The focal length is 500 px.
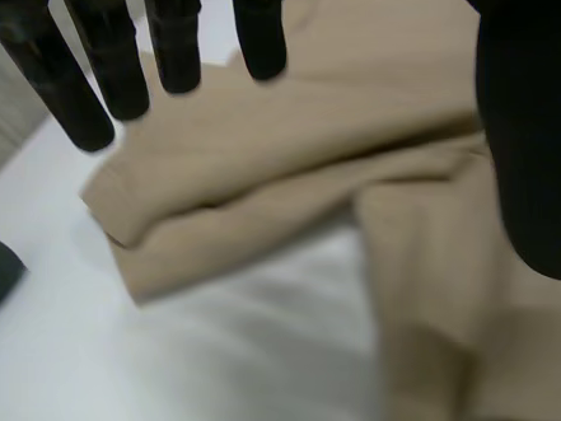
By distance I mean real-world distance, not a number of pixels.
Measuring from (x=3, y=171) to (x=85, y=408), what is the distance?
463mm

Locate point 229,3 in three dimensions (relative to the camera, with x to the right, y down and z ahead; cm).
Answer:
(-6.0, -24.1, 59.6)

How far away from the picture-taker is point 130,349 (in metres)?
0.288

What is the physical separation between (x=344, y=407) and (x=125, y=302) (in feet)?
0.560

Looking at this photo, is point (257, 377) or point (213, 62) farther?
point (213, 62)

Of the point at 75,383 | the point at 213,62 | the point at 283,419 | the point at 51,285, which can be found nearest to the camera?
the point at 283,419

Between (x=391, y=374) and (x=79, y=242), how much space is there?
0.936ft

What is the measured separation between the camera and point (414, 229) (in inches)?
9.60

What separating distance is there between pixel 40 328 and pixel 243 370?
18.2 centimetres

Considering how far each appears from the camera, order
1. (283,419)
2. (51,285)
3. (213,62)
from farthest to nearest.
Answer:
(213,62) > (51,285) > (283,419)

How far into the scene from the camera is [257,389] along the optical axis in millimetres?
231

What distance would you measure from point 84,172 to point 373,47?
0.959ft

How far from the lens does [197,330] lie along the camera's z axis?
27.4 cm

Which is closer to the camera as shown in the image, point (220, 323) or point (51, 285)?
point (220, 323)

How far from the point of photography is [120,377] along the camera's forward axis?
276 mm

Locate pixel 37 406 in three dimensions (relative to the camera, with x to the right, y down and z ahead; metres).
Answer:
(-0.148, 0.119, 0.291)

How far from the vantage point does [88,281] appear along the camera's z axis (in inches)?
13.87

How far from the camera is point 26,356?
12.89 inches

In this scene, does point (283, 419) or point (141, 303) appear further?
point (141, 303)

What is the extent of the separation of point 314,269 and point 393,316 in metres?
0.059

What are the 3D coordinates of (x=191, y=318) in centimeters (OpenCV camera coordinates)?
(-5.1, 6.2, 28.2)

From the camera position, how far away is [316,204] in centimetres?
28.5

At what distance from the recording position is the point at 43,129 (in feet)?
2.162
